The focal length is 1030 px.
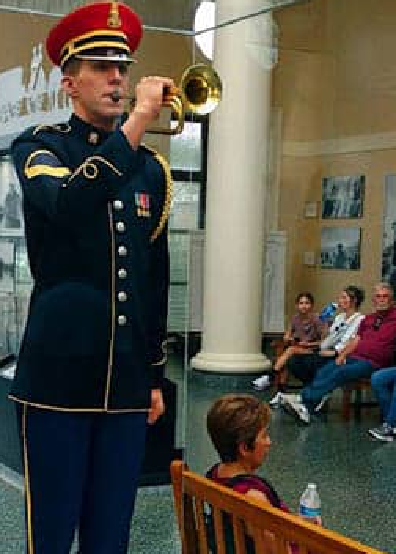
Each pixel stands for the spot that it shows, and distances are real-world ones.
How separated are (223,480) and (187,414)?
362mm

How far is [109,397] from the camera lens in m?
2.24

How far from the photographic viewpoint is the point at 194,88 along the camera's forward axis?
273 centimetres

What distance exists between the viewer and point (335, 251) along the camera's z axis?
2.76m

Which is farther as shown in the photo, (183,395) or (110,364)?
(183,395)

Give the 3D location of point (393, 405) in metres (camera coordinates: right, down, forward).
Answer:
(0.47, 0.31, 2.49)

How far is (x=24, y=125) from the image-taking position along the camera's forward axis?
2252 mm

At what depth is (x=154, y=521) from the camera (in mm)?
3929

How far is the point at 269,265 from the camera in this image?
2.84 m

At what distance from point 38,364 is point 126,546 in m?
0.53

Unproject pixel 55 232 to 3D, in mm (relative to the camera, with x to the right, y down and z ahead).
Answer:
(-301, -95, 2177)

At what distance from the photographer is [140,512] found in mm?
3710

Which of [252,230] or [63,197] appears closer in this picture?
[63,197]

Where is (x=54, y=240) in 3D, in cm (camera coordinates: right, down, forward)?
(-31, -8, 218)

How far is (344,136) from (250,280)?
0.51m

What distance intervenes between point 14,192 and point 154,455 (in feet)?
6.60

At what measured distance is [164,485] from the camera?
169 inches

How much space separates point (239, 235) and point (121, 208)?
35.9 inches

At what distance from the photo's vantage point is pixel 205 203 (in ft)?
10.0

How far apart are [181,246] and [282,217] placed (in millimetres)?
295

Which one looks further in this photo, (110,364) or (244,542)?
(244,542)
